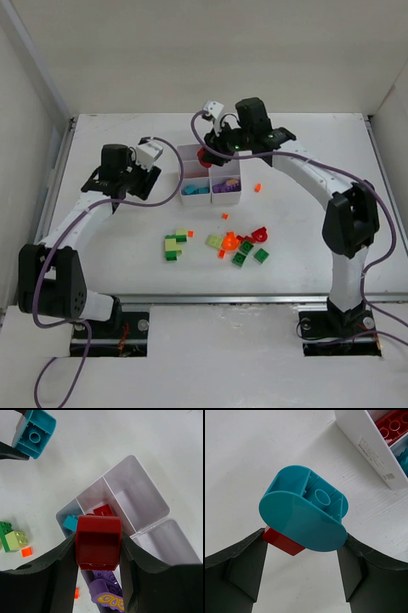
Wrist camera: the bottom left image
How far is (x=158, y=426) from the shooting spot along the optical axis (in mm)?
371

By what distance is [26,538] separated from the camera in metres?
0.346

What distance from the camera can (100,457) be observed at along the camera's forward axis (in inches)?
14.48

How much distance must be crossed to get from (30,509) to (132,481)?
0.731 feet

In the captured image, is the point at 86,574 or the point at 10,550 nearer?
the point at 86,574

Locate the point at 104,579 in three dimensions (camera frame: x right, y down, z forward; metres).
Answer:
(0.005, 0.106, 0.260)

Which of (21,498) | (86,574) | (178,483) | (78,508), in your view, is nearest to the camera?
(86,574)

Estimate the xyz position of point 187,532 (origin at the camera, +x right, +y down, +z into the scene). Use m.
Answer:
(0.167, 0.041, 0.319)

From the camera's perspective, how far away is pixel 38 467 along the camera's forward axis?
1.237 feet

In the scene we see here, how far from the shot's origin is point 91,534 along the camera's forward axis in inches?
4.73

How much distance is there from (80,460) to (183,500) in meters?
0.233

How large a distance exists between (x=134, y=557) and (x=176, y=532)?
0.145 meters

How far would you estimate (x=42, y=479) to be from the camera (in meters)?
0.369

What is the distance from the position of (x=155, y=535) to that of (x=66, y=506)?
171mm

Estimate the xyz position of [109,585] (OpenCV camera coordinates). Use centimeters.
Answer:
(1.3, 11.4, 25.5)

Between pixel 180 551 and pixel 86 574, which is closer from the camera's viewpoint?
pixel 180 551

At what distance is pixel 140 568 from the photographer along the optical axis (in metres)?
0.065

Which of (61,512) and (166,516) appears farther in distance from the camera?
(61,512)

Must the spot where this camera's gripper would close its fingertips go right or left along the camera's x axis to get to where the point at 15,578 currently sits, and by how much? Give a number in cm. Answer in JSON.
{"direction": "left", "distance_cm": 2.1}

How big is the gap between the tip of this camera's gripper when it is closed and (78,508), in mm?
151

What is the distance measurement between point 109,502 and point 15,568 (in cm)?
22.9

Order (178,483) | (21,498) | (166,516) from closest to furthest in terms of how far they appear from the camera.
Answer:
(166,516) < (178,483) < (21,498)

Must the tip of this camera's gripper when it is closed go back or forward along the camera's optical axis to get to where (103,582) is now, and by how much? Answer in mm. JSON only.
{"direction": "forward", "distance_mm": 94}

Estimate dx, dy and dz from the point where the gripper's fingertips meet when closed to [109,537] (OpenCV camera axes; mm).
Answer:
(7, -2, -28)

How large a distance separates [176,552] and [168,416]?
0.308 m

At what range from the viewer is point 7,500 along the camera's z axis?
0.367m

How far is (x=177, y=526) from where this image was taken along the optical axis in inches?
7.70
